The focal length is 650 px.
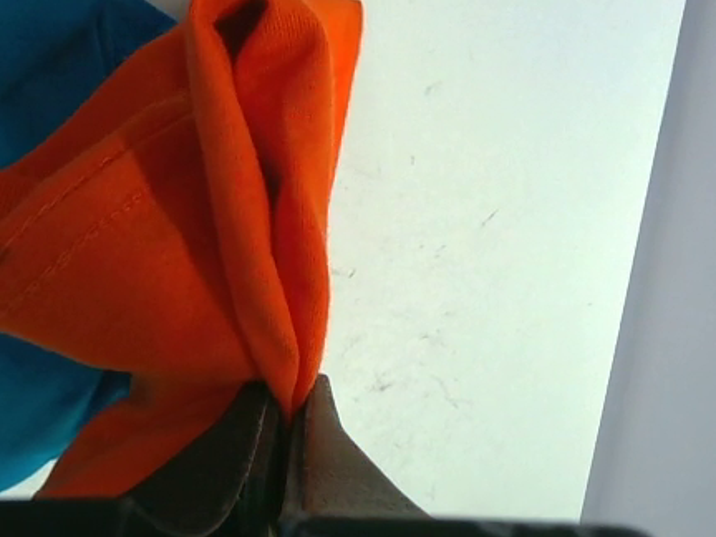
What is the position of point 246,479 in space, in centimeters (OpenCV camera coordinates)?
(-1.4, 2.7, 8.2)

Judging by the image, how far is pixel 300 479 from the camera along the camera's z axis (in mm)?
83

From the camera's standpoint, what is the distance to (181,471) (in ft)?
0.274

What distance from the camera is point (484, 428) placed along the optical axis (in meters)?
0.534

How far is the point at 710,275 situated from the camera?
55.2 cm

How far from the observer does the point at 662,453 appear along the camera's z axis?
25.43 inches

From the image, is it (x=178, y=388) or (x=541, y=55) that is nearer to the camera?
(x=178, y=388)

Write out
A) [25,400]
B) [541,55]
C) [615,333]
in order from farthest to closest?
[615,333] > [541,55] > [25,400]

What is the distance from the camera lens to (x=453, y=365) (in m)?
0.475

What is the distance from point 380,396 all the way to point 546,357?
18.6 cm

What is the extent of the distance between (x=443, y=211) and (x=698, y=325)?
30.2cm

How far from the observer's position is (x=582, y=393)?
2.051 ft

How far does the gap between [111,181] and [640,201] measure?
50.6cm

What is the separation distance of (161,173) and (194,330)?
3.6 cm

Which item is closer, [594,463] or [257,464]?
[257,464]

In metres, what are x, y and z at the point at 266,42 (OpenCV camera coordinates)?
(-0.020, -0.048, 0.142)

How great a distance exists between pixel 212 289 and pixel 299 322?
0.020 meters

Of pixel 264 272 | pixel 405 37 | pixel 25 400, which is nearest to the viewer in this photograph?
pixel 264 272

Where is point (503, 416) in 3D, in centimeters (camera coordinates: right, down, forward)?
(12.0, 12.4, 54.7)

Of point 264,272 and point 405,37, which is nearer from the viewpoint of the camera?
point 264,272

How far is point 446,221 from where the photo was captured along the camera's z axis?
0.415 meters

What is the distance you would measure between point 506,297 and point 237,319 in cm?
37.4

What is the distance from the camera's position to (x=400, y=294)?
41.1 cm
